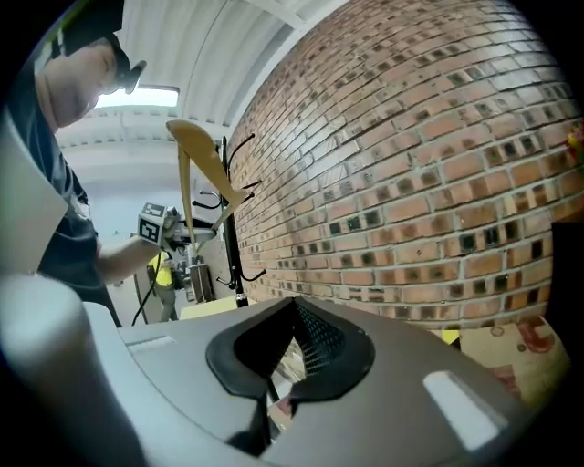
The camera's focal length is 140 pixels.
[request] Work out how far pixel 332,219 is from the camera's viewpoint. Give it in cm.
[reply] 49.5
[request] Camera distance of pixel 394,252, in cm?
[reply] 34.2
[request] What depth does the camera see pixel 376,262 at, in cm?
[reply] 38.4
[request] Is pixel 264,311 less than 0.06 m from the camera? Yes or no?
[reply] no
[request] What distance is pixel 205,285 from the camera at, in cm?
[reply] 305.0
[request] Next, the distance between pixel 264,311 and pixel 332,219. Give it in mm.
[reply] 453
